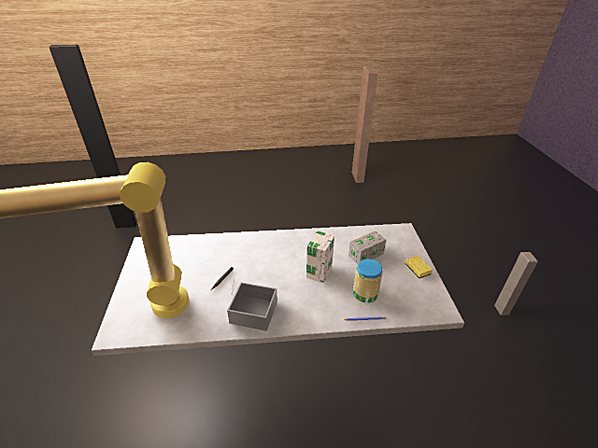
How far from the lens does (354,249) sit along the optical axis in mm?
1447

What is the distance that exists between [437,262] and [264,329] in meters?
1.891

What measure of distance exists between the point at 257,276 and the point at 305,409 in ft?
2.959

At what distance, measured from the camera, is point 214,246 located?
5.049ft

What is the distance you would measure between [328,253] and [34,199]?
0.874m

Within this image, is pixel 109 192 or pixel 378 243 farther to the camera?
pixel 378 243

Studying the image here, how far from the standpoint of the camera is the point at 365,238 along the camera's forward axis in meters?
1.469

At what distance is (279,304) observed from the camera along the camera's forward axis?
4.282 feet

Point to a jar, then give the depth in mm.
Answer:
[367, 281], 1244 mm

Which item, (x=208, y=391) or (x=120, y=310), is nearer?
(x=120, y=310)

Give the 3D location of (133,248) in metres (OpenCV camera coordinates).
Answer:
(-0.667, 0.100, 1.526)

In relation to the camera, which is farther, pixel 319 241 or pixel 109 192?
pixel 319 241

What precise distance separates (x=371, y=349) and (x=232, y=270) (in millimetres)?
1141

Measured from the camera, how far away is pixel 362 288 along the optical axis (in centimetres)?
127.4

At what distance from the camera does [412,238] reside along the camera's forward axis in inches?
62.63

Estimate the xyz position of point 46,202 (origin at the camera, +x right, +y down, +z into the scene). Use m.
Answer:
(-0.639, -0.056, 0.959)

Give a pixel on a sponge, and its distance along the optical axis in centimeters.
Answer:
(419, 267), 141.8 centimeters

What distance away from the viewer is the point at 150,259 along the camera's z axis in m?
1.125

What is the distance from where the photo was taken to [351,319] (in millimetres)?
1250

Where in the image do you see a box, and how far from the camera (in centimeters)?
(367,247), 142.6 centimeters
